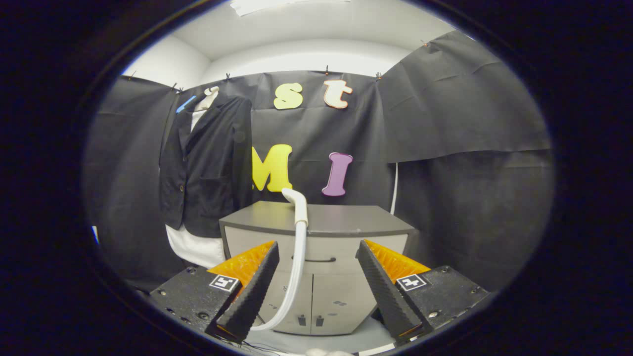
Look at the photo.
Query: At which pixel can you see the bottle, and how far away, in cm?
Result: can't see any bottle
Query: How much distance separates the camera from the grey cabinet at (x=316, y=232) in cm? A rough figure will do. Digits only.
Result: 37
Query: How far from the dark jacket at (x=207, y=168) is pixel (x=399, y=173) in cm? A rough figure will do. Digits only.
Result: 96
